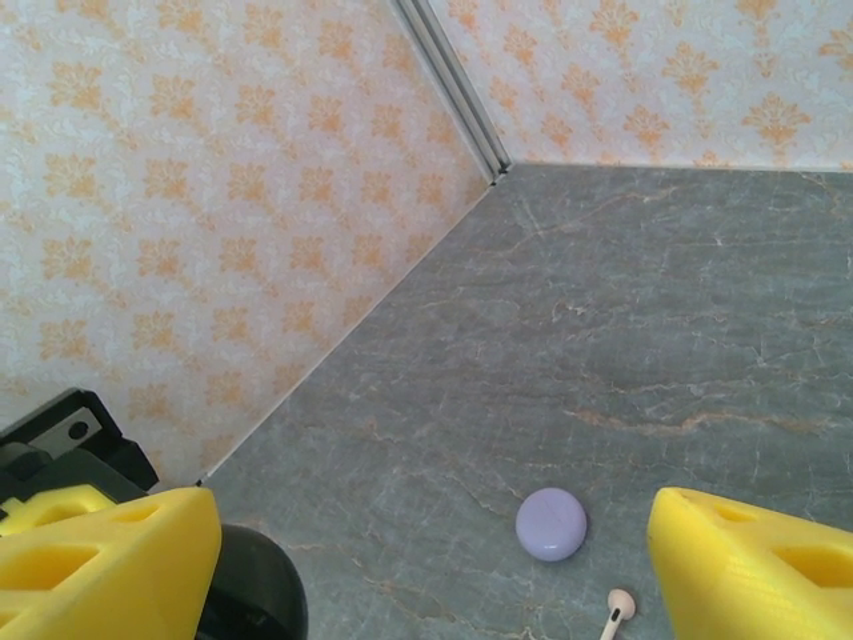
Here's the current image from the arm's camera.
**Which side of the purple disc is its far side from the gripper, right or left, as the camera sees it?**
Right

**Swinging the camera right or left: which one points it more away from the pale earbud at (x=617, y=611)?**
Left

